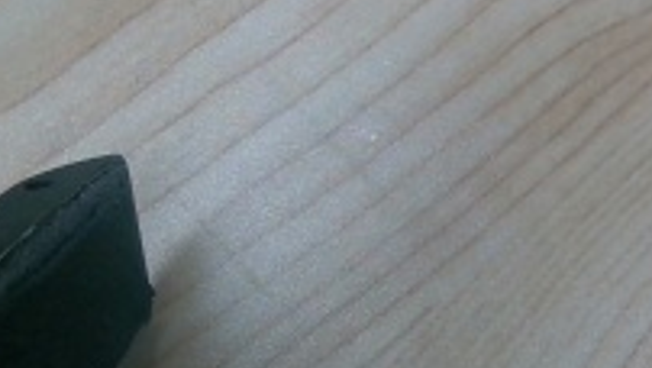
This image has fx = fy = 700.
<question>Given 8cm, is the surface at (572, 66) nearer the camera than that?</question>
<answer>no</answer>
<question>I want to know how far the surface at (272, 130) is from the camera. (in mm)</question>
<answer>110mm</answer>
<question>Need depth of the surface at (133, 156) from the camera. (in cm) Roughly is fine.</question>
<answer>11cm</answer>
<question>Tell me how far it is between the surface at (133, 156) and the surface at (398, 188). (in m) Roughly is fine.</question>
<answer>0.04m</answer>
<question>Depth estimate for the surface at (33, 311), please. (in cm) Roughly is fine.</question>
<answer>7cm</answer>
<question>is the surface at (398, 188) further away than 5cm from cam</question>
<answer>yes</answer>
